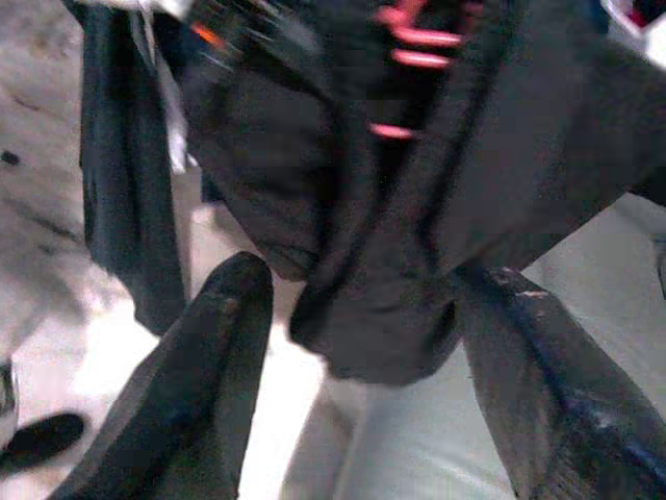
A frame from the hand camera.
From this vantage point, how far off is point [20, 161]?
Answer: 93.5 cm
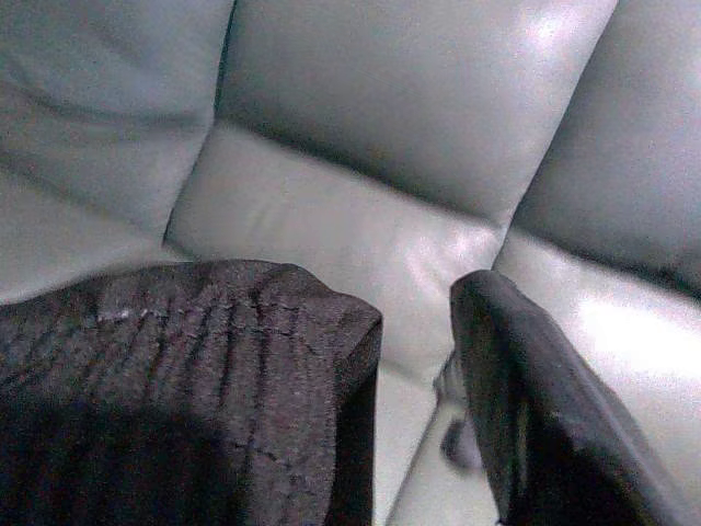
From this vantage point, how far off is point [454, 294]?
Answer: 9.6 cm
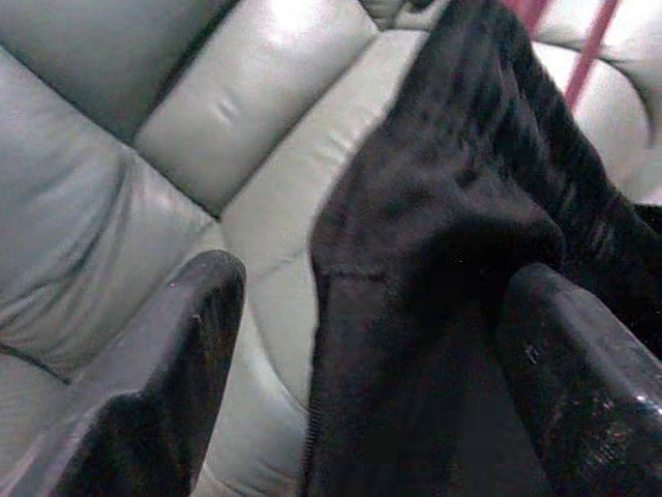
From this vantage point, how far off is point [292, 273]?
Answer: 57.3 cm
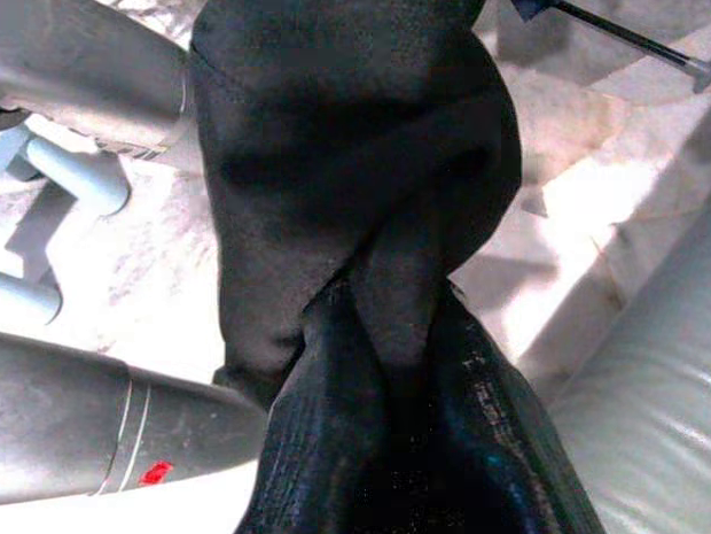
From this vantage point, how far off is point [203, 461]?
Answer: 32.3 cm
